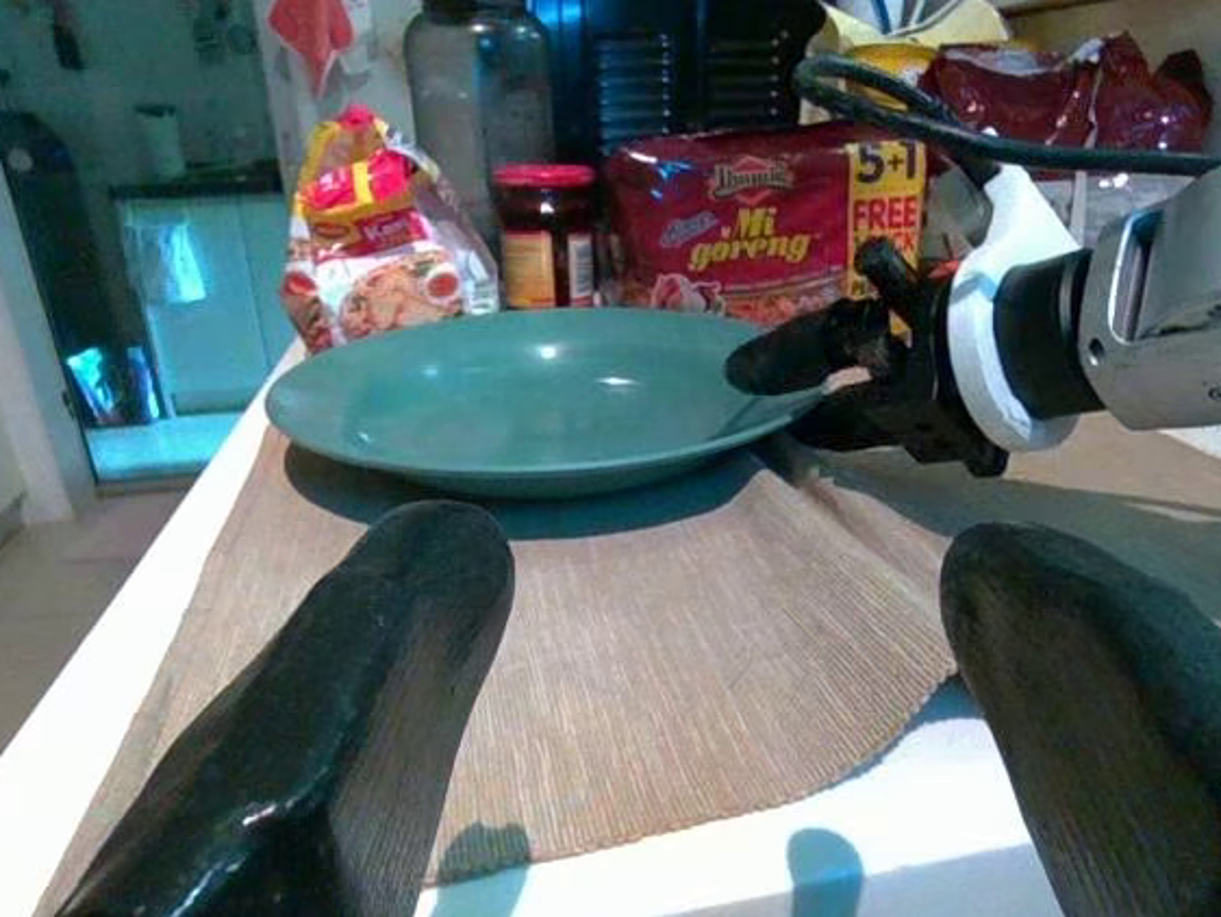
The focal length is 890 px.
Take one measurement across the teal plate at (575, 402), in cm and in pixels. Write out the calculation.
Real span: about 20.6 cm
Endpoints: (268, 411), (817, 396)
Span in pixels = sqrt((817 - 268)^2 + (411 - 396)^2) = 549 px
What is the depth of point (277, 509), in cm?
30.9
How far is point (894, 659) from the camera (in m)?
0.209
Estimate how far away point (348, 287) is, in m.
0.439
